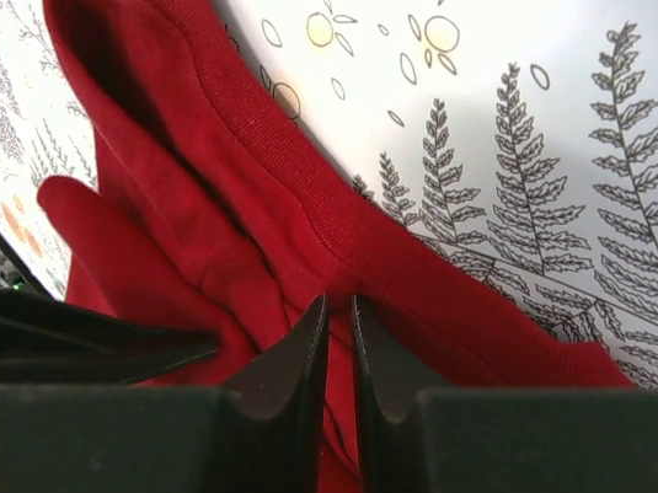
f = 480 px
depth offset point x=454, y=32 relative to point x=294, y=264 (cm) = -6.0
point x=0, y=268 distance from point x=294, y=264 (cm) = 49.8
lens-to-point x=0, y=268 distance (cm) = 52.0
